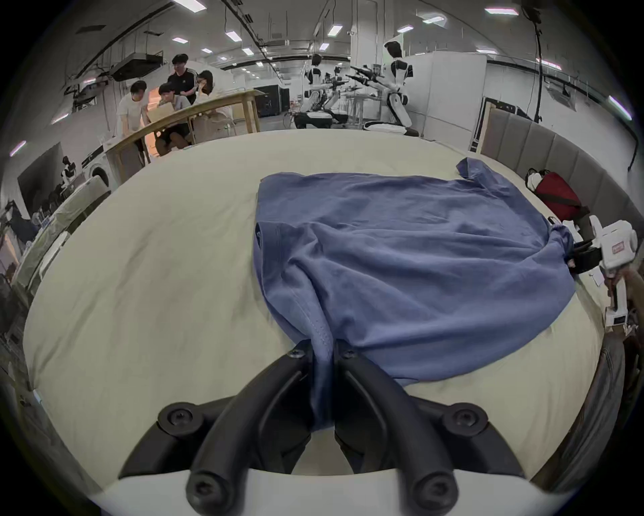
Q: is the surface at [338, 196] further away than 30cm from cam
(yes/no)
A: no
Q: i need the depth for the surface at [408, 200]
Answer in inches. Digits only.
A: 9.8
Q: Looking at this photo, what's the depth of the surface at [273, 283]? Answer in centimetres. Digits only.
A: 14.2
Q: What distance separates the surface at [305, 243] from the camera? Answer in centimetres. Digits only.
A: 16.5
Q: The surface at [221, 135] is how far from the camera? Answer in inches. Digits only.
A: 69.5
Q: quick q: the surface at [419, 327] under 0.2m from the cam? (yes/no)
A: yes
